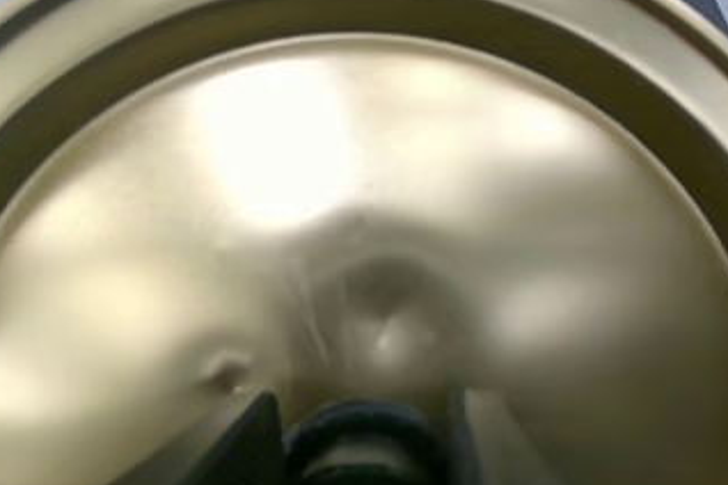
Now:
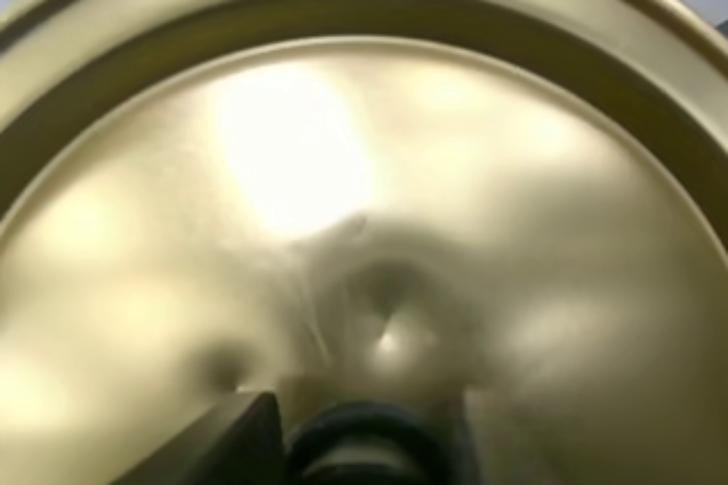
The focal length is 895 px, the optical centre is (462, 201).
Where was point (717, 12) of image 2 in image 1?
out of view
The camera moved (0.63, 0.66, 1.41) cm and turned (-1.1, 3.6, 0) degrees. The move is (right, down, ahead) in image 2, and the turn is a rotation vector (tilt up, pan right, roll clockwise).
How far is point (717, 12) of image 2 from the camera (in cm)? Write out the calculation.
Same point in image 1: out of view, so can't triangulate
Estimated depth ≈ 57.2 cm
